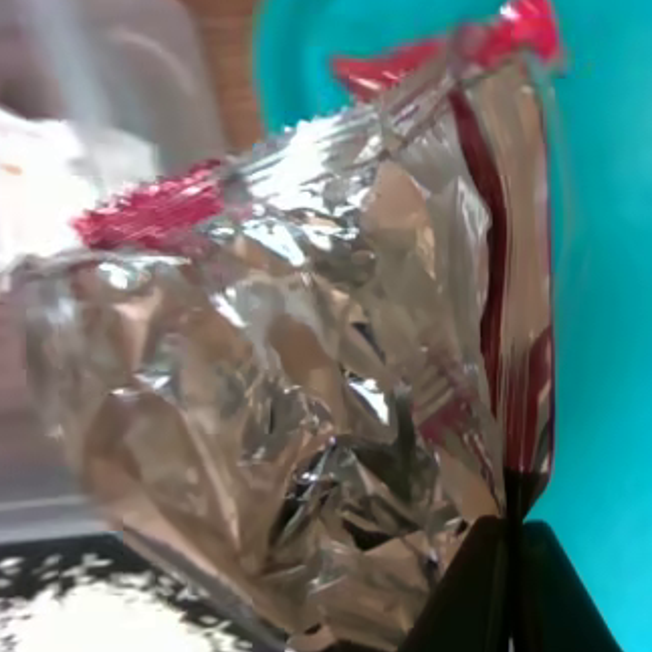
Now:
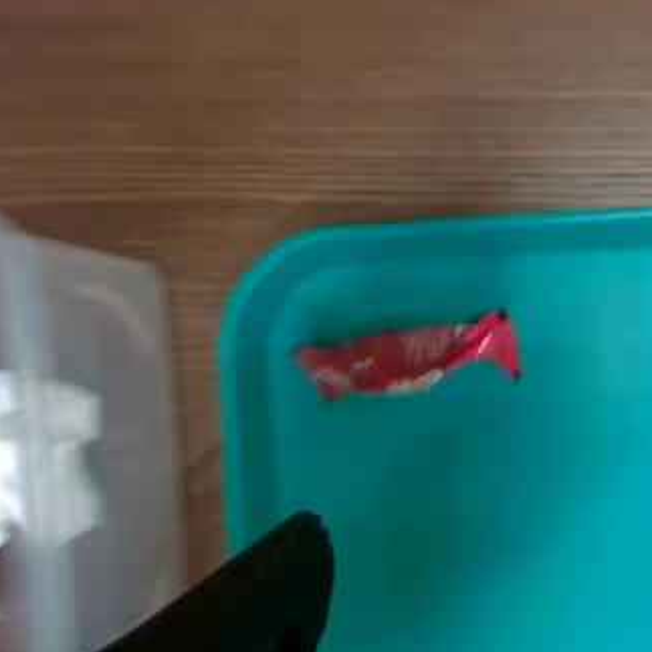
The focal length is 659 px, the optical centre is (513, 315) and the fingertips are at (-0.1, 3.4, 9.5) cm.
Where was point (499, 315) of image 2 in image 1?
out of view
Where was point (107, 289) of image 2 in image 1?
[146, 36]
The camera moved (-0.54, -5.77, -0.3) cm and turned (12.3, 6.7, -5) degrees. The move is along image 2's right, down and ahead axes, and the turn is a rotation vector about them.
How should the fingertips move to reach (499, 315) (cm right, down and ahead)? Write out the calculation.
In image 1: out of view, so can't triangulate
Estimated depth: about 24.7 cm
Right of the camera = (x - centre x) * depth / focal length = (499 - 513) * 24.7 / 659 = -0.5 cm
Down from the camera = (y - centre y) * depth / focal length = (315 - 315) * 24.7 / 659 = 0.0 cm
From the fingertips = (right, down, depth) - fingertips = (-0.5, 0.0, 24.7) - (-0.1, 3.4, 9.5) = (-0.4, -3.4, 15.2) cm
If I closed now, would that point be between the fingertips? no
